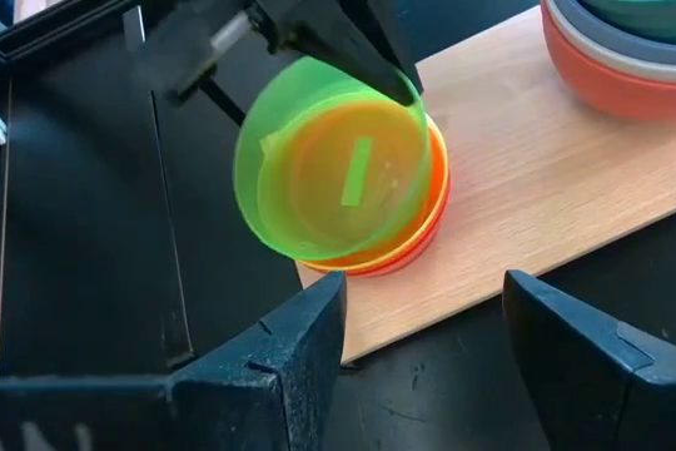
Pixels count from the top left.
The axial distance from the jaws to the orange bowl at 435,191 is 131 mm.
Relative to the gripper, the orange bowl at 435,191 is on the right.
